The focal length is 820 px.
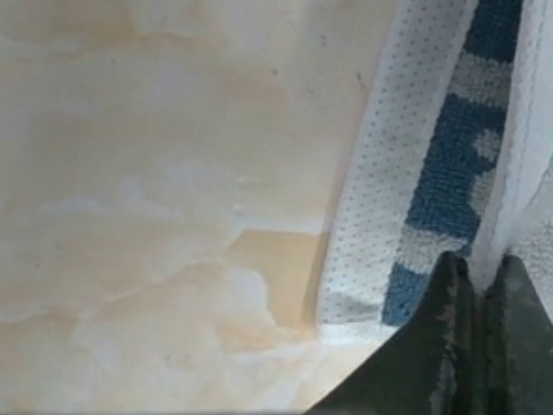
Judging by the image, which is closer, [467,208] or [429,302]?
[429,302]

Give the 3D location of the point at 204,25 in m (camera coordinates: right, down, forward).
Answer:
(-0.012, -0.034, 0.158)

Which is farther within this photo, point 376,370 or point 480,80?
point 480,80

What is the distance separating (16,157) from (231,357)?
0.200ft

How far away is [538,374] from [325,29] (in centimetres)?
9.2

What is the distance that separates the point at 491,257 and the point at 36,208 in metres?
0.09

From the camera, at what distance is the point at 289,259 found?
180mm

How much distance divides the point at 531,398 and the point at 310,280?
0.10 metres

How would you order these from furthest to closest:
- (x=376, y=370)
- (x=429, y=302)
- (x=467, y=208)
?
(x=467, y=208)
(x=429, y=302)
(x=376, y=370)

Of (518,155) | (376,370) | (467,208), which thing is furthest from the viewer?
(467,208)

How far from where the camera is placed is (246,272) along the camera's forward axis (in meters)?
0.18

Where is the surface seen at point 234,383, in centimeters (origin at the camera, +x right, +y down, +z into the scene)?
(-0.8, 3.9, 19.2)

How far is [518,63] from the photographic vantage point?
148 mm

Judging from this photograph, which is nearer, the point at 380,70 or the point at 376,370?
the point at 376,370

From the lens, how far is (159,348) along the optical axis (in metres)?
0.19

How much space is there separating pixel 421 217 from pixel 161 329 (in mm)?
59

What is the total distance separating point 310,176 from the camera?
17.2 cm

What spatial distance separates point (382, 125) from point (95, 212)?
0.06m

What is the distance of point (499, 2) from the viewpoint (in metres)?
0.16

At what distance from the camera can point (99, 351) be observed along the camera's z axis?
18.4cm

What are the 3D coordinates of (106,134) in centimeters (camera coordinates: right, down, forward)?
(-3.0, -1.4, 16.5)

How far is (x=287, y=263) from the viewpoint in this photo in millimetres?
180

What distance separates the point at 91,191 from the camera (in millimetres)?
169
